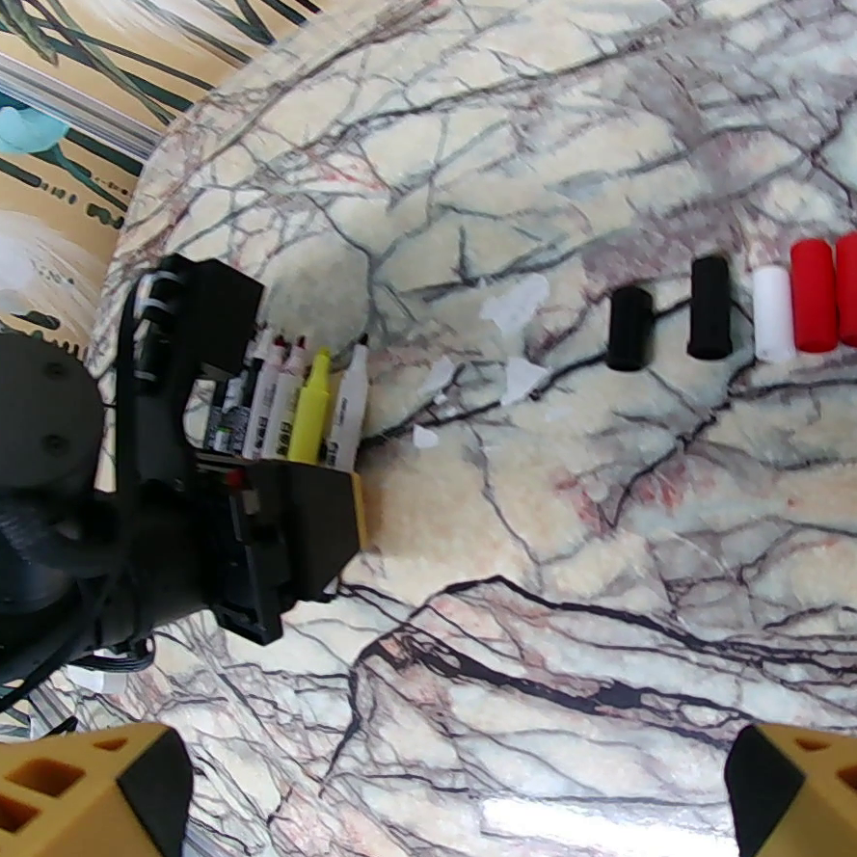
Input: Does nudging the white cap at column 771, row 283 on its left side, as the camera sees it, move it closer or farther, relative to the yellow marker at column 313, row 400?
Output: farther
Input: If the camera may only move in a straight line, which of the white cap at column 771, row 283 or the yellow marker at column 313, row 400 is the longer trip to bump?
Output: the yellow marker
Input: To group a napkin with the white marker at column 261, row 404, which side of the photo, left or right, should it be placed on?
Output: left
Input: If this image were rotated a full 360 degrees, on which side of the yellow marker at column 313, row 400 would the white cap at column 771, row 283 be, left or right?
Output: right
